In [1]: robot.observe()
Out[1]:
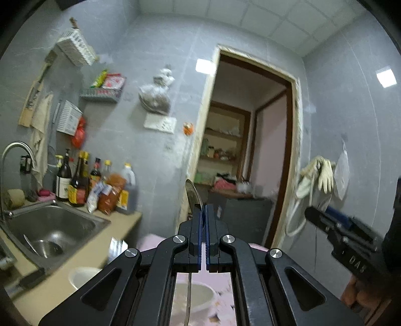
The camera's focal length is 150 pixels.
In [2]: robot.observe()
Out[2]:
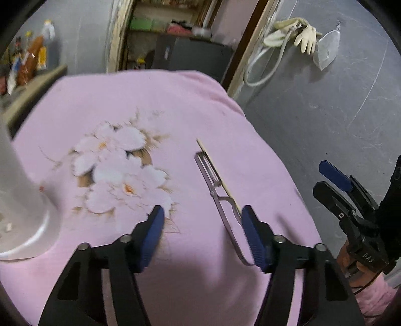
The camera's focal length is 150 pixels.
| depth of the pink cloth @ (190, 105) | 28.6 cm |
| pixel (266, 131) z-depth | 84.4 cm |
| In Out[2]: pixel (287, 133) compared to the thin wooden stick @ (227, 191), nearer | The thin wooden stick @ (227, 191) |
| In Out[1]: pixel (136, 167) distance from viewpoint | 78.6 cm |
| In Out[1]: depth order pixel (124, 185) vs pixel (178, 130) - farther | Pixel (178, 130) |
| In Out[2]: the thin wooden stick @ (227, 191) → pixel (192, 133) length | 10.8 cm |
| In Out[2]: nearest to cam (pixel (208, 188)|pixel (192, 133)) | Pixel (208, 188) |
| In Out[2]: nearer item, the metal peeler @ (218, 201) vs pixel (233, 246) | Pixel (233, 246) |
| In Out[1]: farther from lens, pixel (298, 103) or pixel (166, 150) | Pixel (298, 103) |
